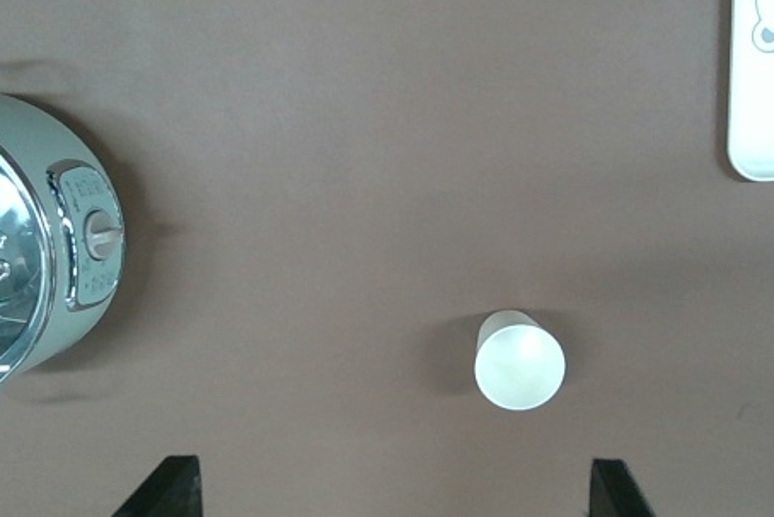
The cup located at 520,357: left or right of the hand?
Options: right | left
right
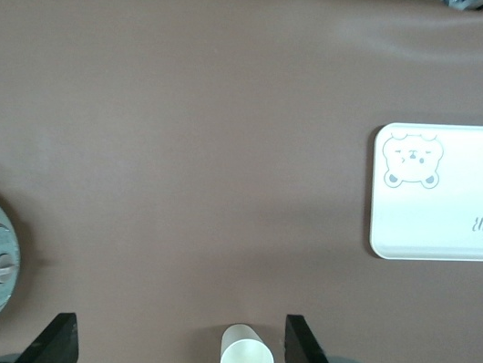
The cup located at 246,357: left or right of the hand?
Options: left | right
right
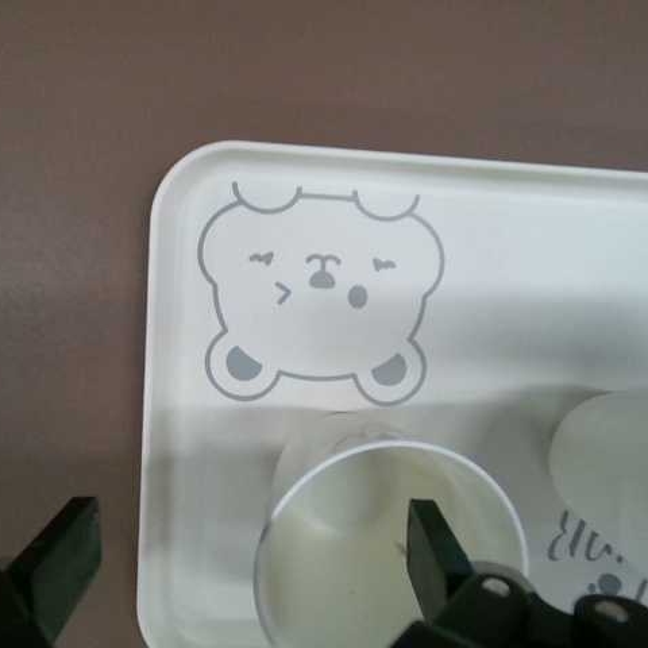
The cream bear tray located at 451,300: left or right of the hand?
Options: left | right
right
